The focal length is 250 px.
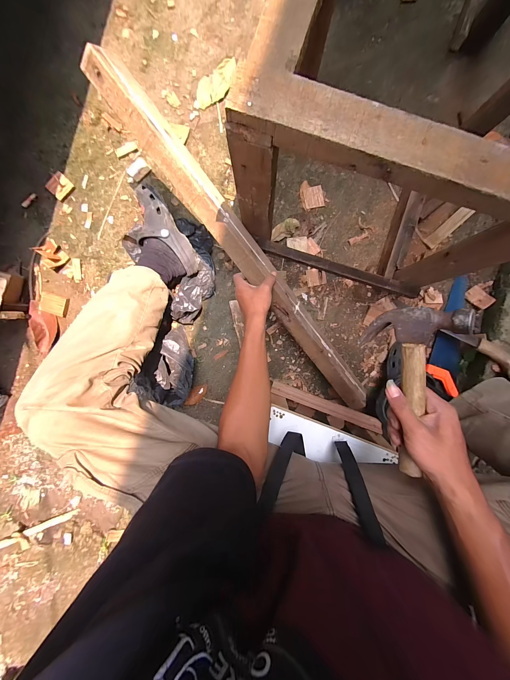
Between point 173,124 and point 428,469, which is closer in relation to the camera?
point 428,469

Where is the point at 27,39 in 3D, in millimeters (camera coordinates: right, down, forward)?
(-616, -814, 677)

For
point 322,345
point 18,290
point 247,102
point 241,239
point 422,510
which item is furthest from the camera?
point 18,290

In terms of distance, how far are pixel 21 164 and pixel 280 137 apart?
0.813 meters

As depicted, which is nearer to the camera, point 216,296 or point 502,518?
point 502,518

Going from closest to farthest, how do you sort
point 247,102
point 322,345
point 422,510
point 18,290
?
point 247,102
point 422,510
point 322,345
point 18,290

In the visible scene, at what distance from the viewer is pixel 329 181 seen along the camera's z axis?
70.7cm

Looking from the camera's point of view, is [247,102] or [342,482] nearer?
[247,102]

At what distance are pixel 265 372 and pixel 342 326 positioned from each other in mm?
377

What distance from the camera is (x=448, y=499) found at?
0.284 m

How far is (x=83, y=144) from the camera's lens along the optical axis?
0.706 metres

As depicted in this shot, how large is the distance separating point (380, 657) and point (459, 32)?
123.2 centimetres

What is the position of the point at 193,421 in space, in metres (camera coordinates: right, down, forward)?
(-0.104, 0.140, 0.427)

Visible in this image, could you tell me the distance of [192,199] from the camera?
0.498m

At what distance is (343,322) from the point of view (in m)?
0.721

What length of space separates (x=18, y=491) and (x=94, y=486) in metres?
0.694

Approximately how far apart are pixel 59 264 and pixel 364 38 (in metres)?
1.062

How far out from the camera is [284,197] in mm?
712

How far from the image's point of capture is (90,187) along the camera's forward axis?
712 mm

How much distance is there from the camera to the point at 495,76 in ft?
2.214

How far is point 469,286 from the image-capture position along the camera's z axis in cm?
71.8

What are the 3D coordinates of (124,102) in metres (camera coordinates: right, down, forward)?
(-0.230, -0.417, 0.439)

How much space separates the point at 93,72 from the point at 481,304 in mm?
1020
